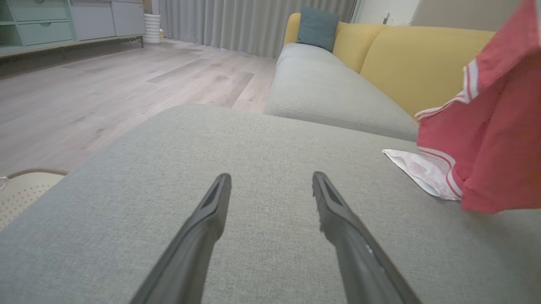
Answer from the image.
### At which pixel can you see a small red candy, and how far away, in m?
small red candy not found

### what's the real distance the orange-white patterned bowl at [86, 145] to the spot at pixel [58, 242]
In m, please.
not found

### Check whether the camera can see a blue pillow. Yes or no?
yes

